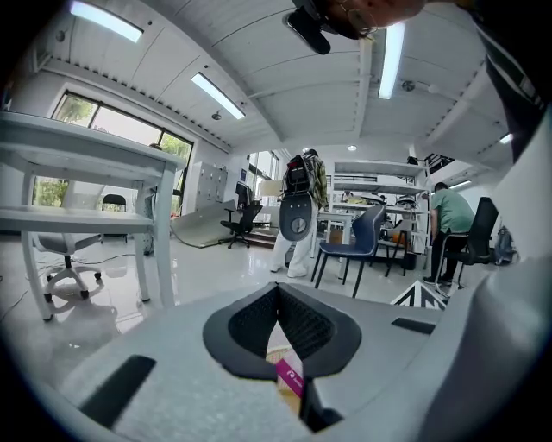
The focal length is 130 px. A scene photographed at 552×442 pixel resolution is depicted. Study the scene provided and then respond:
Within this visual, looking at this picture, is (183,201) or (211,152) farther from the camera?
(211,152)

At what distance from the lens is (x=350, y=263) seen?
190.5 cm

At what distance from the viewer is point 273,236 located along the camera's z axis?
121.73 inches

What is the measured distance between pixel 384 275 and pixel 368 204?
1262mm

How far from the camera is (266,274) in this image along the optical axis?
1375 millimetres

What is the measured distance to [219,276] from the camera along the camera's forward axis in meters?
1.201

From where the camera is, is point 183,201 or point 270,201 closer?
point 183,201

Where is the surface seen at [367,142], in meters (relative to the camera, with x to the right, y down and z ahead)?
(2.192, -1.786, 2.449)

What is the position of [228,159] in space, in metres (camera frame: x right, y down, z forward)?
(-1.603, -2.041, 4.149)

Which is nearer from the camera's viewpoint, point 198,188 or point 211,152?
point 198,188

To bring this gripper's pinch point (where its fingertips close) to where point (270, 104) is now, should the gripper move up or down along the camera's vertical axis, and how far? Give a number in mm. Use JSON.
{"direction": "up", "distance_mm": 2327}

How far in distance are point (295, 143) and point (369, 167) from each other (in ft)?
6.272

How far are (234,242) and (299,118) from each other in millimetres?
3034

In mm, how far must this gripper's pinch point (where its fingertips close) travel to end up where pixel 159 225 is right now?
421

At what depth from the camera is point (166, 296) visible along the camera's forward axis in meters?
0.329

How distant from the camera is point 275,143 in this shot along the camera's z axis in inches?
131.48

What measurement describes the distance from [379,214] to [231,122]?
3.541 m

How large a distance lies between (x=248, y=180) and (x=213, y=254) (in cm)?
392.1

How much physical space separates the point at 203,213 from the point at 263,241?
1563mm

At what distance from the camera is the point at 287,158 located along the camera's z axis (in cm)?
562.6

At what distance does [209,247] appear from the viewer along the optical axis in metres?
2.169

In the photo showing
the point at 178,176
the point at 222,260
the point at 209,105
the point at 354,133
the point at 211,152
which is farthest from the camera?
the point at 211,152

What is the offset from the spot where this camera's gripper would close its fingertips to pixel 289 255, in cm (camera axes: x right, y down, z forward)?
(18.5, 45.5, 163.0)

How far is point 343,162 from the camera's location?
2240 mm

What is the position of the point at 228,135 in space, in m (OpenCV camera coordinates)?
(-1.366, -2.409, 3.282)

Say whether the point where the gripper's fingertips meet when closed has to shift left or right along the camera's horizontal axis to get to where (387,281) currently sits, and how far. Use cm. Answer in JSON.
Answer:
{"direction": "right", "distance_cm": 137.5}

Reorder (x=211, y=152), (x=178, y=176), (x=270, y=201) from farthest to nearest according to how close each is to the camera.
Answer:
(x=270, y=201)
(x=211, y=152)
(x=178, y=176)
